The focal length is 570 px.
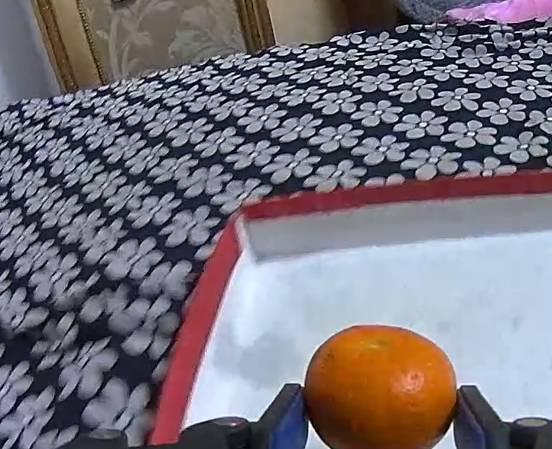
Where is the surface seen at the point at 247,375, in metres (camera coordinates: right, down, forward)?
(-0.014, 0.067, 0.249)

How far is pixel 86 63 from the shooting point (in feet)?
2.88

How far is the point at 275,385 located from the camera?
242 mm

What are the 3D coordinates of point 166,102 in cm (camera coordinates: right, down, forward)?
(-10.8, -11.7, 53.7)

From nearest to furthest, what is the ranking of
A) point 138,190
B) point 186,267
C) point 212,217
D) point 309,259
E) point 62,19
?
1. point 309,259
2. point 186,267
3. point 212,217
4. point 138,190
5. point 62,19

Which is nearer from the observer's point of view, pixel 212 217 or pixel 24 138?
pixel 212 217

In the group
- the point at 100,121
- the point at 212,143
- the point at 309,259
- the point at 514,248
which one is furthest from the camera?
the point at 100,121

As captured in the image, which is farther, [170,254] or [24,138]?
[24,138]

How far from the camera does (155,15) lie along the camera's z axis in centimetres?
93.0

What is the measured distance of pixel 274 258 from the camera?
0.30 meters

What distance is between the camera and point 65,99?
643 millimetres

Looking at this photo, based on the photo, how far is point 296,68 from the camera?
541 millimetres

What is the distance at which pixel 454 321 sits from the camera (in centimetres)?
24.4

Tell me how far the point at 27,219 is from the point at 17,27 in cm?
60.5

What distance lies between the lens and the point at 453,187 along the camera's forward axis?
0.889ft

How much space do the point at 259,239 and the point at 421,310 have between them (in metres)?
0.09

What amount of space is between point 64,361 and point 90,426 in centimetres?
5.4

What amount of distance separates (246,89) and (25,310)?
11.36 inches

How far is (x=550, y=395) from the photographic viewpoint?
0.20 metres

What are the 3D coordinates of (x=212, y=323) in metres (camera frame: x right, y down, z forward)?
(-0.029, 0.043, 0.250)

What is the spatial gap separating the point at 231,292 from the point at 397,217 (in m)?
0.09

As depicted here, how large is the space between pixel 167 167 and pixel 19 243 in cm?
13.0

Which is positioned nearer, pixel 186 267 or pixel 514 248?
pixel 514 248
